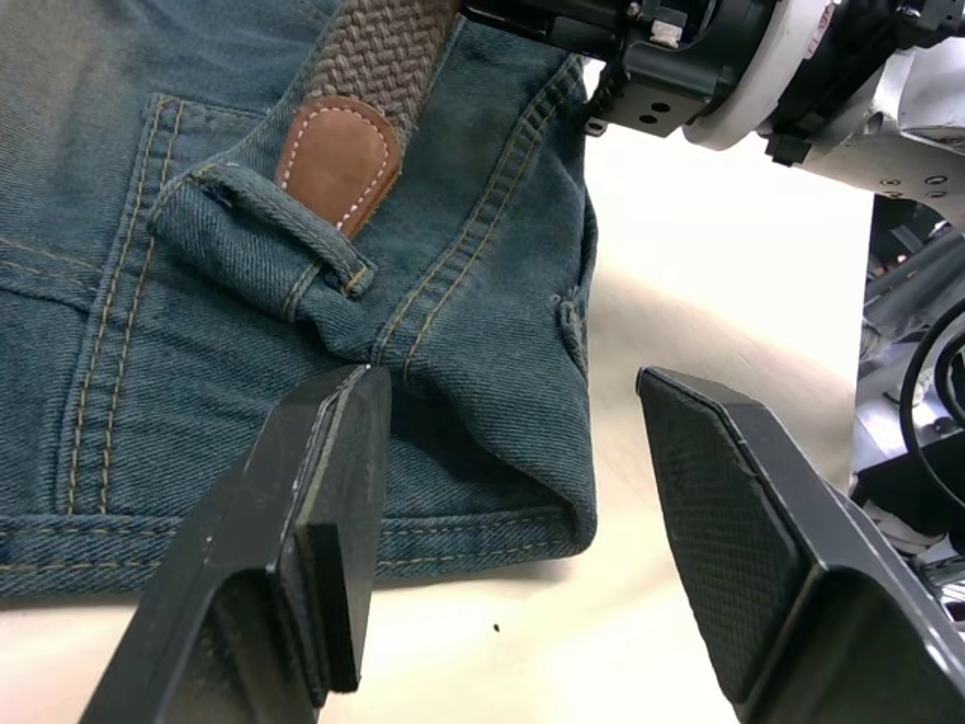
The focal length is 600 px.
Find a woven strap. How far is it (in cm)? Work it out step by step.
Position in the image: (380, 56)
Edges: (327, 33), (432, 74)
Size in the image = √((432 - 327)² + (74 - 33)²) = 113 px
Physical size ≈ 3.1 cm
Distance = focal length · physical size / size in the image = 600 · 3.1 / 113 = 16.5 cm
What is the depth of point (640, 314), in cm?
23.3
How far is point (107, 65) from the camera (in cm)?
18.2
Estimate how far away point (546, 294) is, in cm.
18.2
